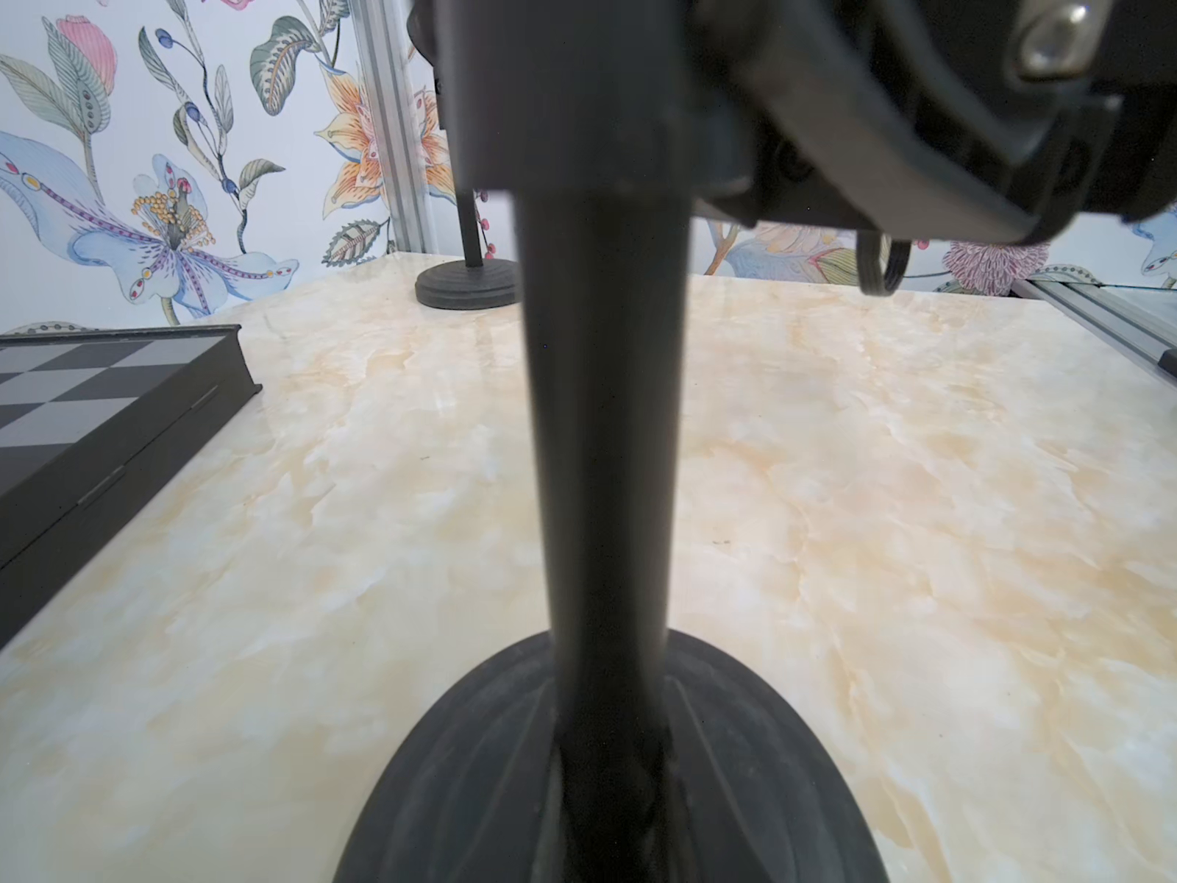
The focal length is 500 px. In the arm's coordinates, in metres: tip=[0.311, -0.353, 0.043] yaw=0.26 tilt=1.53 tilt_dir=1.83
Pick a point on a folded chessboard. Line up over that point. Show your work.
Folded chessboard: pixel (29, 413)
Going straight down, the gripper lands at: (615, 834)
Gap right in the image ≈ -0.240 m
Gap up in the image ≈ 0.123 m
Image right, in the arm's axes = (cos(yaw), sin(yaw)) = (cos(0.26), sin(0.26)) = (0.966, 0.257)
Image up, in the arm's axes = (-sin(yaw), cos(yaw)) = (-0.257, 0.966)
Move = gap right × image right + gap up × image up = -0.240 × (0.966, 0.257) + 0.123 × (-0.257, 0.966) = (-0.263, 0.057) m
New position = tip + move = (0.311, -0.353) + (-0.263, 0.057) = (0.048, -0.296) m
Distance to move = √((-0.263)² + 0.057²) = 0.269 m
Lined up to begin with (within 0.02 m)? 0.269 ≥ 0.02, so no
